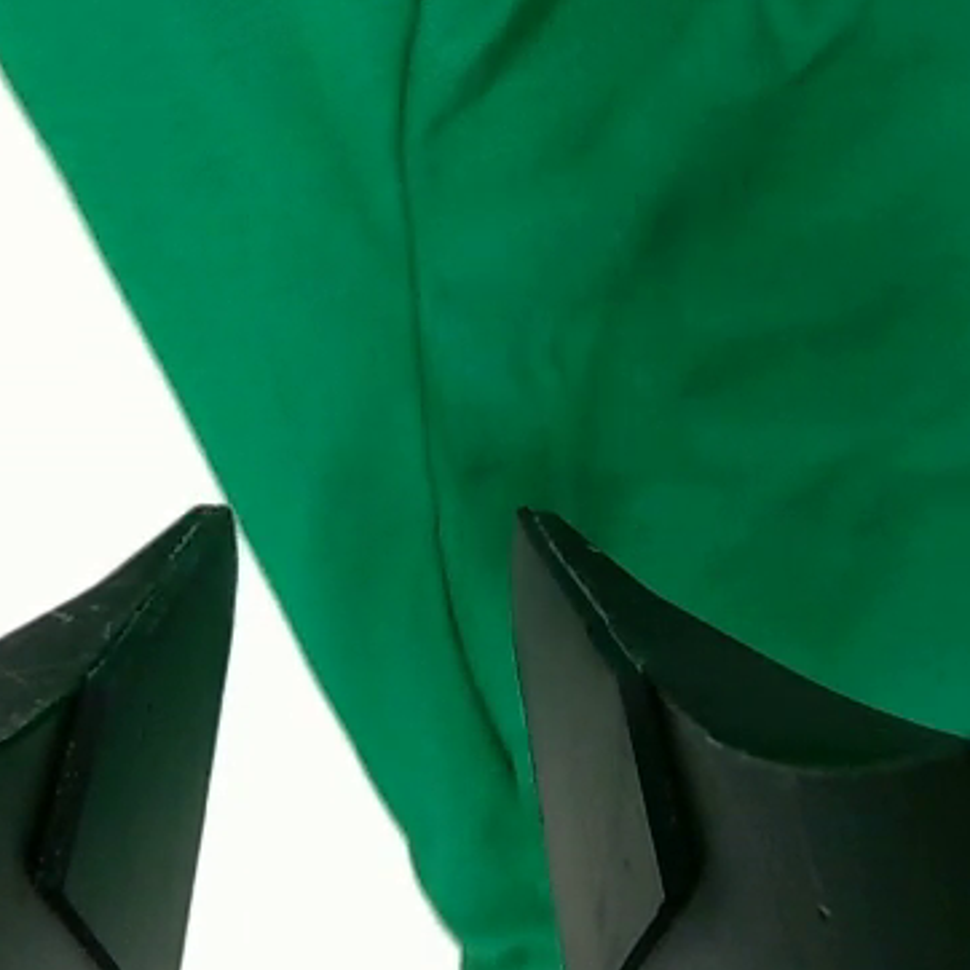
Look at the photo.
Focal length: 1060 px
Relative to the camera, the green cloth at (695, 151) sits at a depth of 15.3 cm.
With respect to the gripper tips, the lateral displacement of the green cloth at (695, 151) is 4.7 cm to the right.
